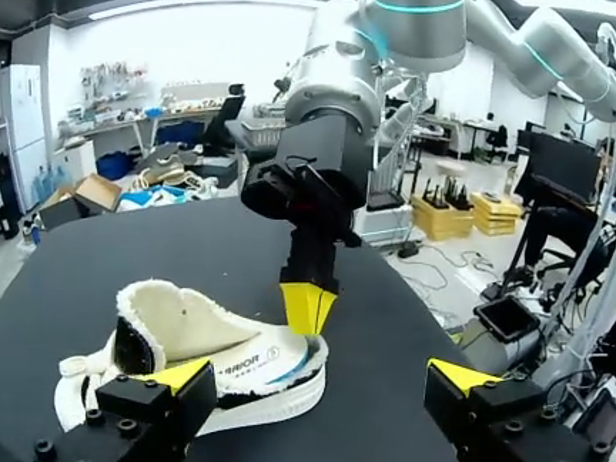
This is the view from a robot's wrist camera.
In this image, the depth of the spot at pixel [448, 320] is roughly 5 feet.
From the viewpoint of this photo, the spot at pixel [508, 111] is 16 feet away.
The distance from the camera to the spot at pixel [409, 245] is 7 feet.
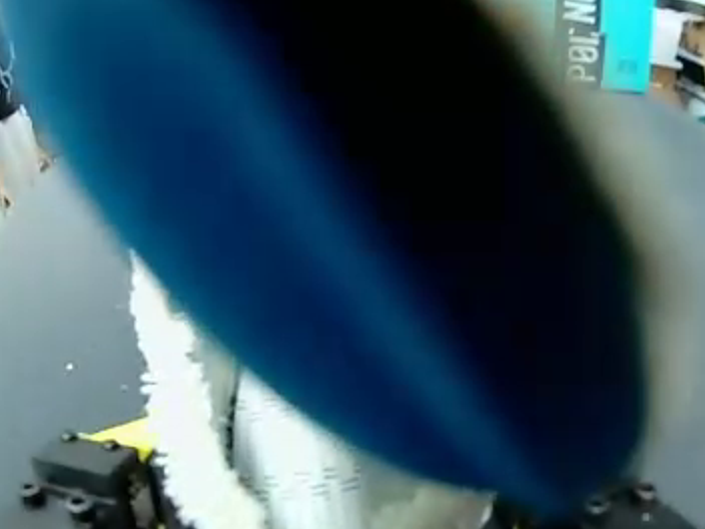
In this image, the depth of the spot at pixel [9, 147] is roughly 4 feet.
